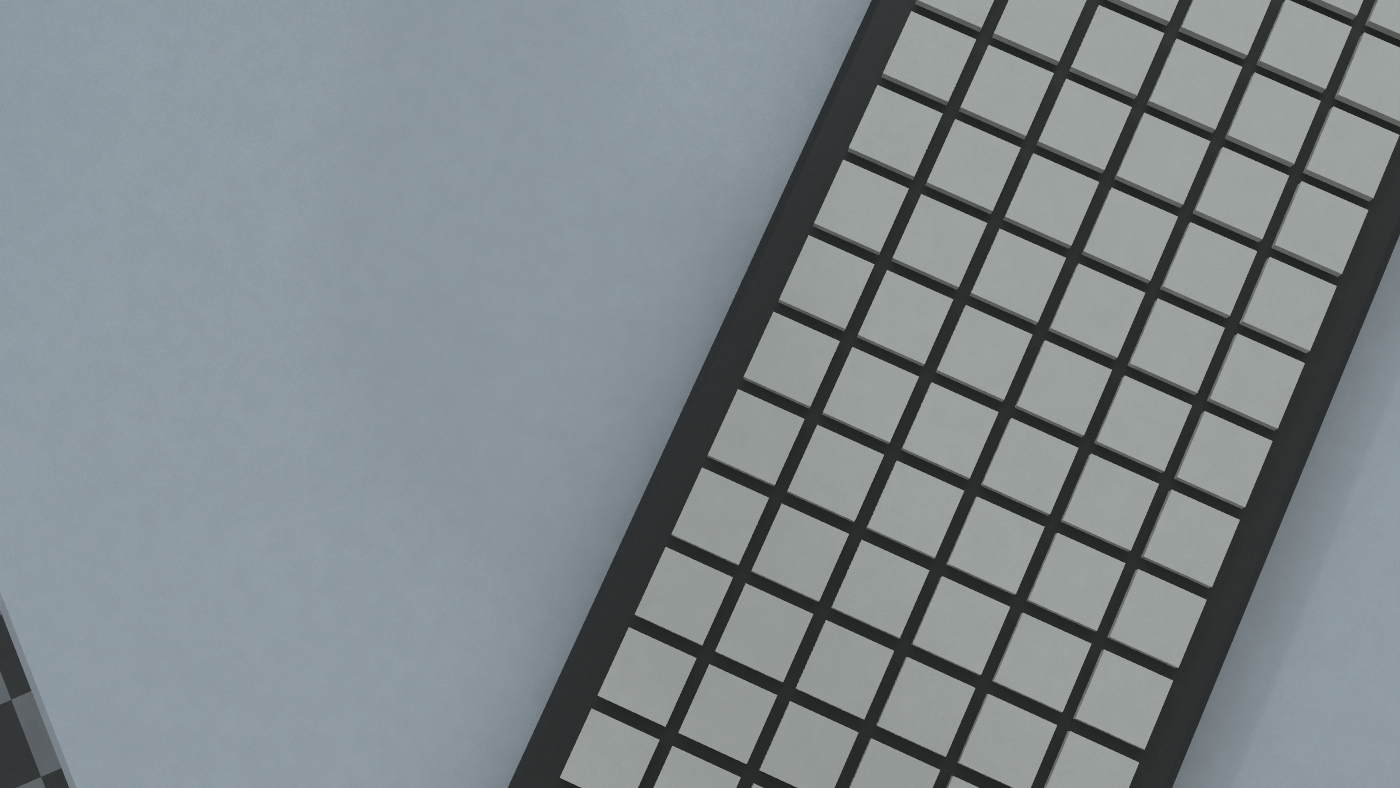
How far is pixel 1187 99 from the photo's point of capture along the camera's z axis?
1.555 ft

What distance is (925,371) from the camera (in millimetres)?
467

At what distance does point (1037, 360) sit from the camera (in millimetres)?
464

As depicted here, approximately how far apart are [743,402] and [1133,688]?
10.4 cm

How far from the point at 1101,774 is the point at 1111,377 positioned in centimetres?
8.6

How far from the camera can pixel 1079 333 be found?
46.5 centimetres

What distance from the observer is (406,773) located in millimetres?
466

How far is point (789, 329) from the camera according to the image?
0.47m

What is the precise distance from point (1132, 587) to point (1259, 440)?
0.04m

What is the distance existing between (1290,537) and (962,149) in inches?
4.50

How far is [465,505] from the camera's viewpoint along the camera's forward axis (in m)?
0.47

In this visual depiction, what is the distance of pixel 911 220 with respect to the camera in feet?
1.54

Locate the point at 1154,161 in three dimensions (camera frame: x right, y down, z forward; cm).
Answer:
(10.1, -5.2, 47.2)

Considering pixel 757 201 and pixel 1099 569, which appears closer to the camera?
pixel 1099 569

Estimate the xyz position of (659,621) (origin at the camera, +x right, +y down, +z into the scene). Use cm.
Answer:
(-0.9, 4.9, 45.4)

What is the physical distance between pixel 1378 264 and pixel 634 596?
0.18 m

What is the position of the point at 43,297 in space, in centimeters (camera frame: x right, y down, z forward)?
(-15.0, -2.2, 48.2)

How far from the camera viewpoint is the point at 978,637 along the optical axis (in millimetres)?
454

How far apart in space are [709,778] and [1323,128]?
0.20 metres
